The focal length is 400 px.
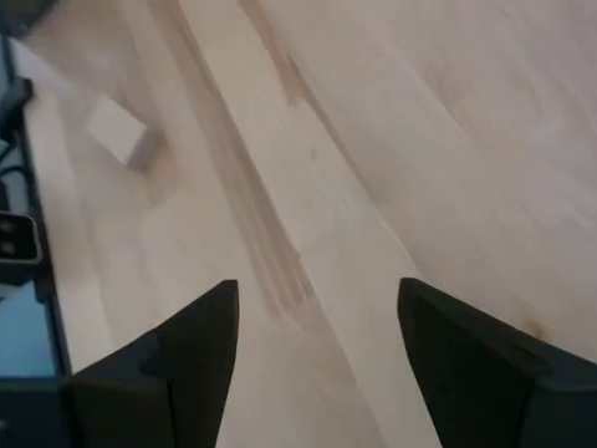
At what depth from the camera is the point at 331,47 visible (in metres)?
0.212

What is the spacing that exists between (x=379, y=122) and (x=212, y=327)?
14.5cm

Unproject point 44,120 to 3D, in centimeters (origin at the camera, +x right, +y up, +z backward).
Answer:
(-22.2, 9.1, -33.6)

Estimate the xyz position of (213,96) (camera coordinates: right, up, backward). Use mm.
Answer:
(-53, 79, -246)

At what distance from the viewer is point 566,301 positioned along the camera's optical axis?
0.147 meters

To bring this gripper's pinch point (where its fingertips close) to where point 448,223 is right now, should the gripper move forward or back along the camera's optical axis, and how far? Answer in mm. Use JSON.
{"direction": "forward", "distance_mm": 60}

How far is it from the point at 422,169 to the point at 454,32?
64 millimetres

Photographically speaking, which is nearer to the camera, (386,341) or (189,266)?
(386,341)

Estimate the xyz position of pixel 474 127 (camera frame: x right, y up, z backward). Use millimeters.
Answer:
(73, 40, -172)

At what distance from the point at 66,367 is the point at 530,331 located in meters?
0.277

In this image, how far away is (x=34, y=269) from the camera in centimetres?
28.2

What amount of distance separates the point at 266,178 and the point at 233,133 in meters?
0.039

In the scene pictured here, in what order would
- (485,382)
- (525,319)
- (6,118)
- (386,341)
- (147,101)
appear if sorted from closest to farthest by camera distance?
(485,382), (525,319), (386,341), (147,101), (6,118)

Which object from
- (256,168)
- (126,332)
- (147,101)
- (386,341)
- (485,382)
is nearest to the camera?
(485,382)

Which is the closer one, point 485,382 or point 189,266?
point 485,382

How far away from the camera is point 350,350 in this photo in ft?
0.586

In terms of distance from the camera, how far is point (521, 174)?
6.32 inches

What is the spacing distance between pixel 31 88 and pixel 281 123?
0.922ft

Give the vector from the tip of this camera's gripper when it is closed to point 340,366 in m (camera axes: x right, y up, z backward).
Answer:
(0.014, -0.044, -0.070)

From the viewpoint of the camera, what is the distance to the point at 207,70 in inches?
9.95

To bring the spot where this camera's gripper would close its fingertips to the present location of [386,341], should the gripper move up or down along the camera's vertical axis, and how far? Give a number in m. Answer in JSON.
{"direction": "down", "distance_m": 0.030}

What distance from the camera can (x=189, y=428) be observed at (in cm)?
6.6

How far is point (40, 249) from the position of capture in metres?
0.290

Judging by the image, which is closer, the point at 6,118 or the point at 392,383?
the point at 392,383

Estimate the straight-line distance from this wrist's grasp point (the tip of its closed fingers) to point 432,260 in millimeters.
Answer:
79

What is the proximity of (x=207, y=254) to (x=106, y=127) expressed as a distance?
0.404 ft

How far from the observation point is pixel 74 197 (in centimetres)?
29.5
